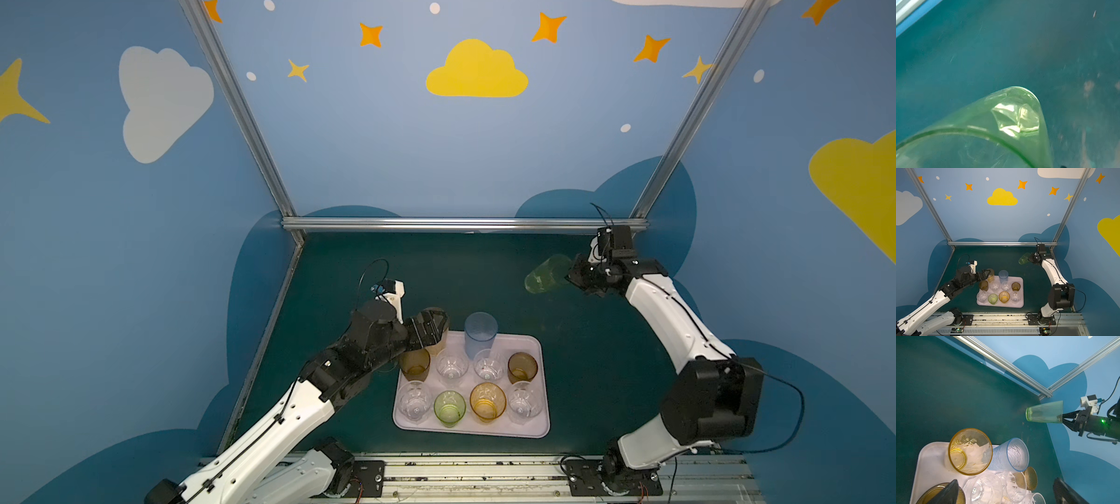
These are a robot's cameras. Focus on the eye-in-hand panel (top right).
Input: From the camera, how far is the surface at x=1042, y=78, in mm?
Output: It's 299 mm away.
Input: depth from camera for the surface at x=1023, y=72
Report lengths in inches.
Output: Close to 12.6 in.
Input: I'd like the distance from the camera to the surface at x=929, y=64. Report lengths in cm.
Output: Estimated at 47.9 cm.
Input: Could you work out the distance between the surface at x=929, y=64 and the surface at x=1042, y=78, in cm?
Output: Straight line: 30.0 cm.
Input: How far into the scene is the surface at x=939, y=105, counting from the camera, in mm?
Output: I'd say 452 mm.
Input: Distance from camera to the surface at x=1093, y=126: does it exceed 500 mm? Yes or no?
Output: no
